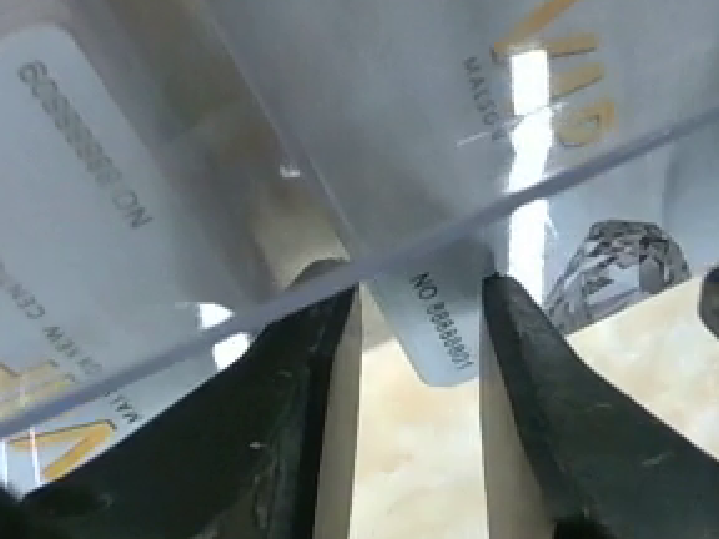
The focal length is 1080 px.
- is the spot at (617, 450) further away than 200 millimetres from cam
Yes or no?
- no
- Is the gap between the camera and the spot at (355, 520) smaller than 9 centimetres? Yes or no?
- no
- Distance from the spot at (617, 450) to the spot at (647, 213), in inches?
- 3 inches
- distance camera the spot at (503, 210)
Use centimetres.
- 14 centimetres
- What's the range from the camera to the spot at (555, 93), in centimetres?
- 12 centimetres
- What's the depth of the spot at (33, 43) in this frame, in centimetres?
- 10 centimetres
